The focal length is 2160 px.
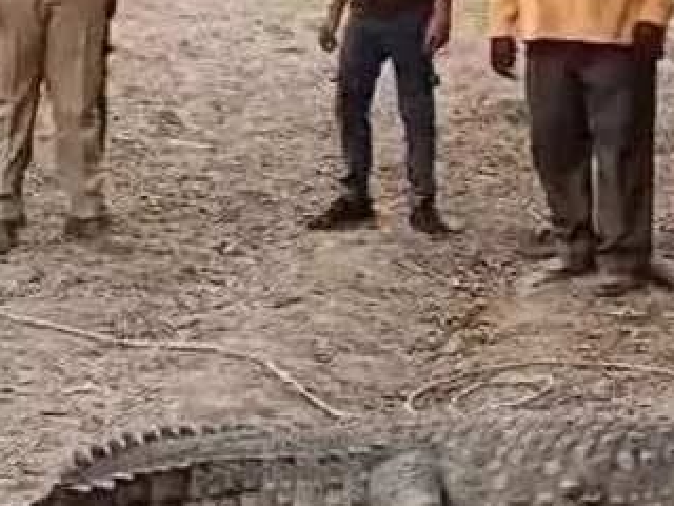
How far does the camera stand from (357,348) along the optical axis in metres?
7.34

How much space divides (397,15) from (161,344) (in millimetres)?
2159

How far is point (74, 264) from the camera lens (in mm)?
8428

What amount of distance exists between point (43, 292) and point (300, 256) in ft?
4.06

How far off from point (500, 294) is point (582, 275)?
1.07ft

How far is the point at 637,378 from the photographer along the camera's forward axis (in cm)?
687

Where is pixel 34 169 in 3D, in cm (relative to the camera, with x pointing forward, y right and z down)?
(1102, -152, -42)

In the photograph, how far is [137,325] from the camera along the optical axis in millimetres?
7545

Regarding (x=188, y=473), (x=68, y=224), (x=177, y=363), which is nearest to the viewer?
(x=188, y=473)

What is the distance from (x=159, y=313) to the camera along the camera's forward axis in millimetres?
7757

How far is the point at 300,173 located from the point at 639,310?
3.90m

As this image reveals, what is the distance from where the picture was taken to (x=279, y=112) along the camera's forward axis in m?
13.9

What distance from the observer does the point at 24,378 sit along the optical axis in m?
6.79

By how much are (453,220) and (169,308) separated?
2270mm

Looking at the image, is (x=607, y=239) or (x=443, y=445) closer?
(x=443, y=445)

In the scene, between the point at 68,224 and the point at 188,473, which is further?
the point at 68,224

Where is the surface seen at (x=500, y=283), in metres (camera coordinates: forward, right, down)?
(8.37, 0.63, 0.12)

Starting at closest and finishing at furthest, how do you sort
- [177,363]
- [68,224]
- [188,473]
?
[188,473], [177,363], [68,224]

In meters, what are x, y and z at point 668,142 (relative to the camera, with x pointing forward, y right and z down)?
(13.19, 2.03, -0.68)

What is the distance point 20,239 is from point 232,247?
0.88 m

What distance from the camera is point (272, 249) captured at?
9.00 m

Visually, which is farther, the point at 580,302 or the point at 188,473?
the point at 580,302

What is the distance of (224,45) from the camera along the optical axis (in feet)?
58.9
